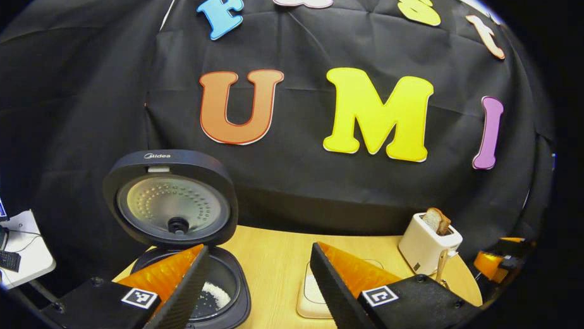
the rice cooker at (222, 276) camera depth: 0.309m
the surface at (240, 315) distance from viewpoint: 0.214m
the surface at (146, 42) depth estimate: 0.565m
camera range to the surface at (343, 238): 0.654m
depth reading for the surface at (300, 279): 0.449m
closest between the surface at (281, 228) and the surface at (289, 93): The surface at (289, 93)
